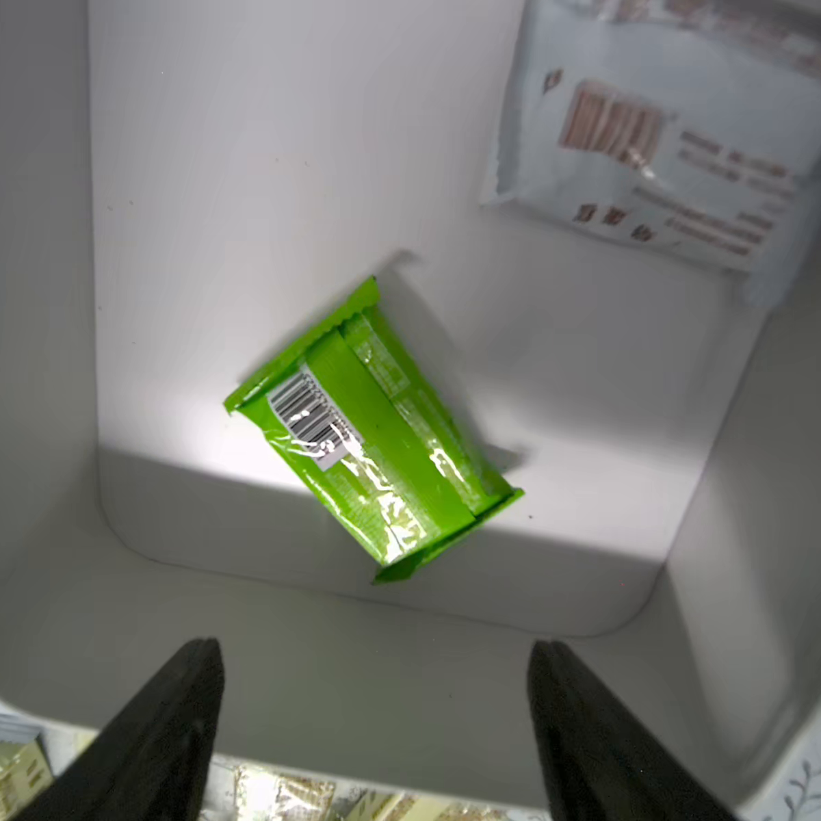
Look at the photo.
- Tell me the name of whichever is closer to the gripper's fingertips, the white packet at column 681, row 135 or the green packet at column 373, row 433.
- the green packet
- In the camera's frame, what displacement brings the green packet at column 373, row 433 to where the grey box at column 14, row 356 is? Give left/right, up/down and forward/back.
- left: 8.3 centimetres, up: 1.8 centimetres and back: 1.9 centimetres
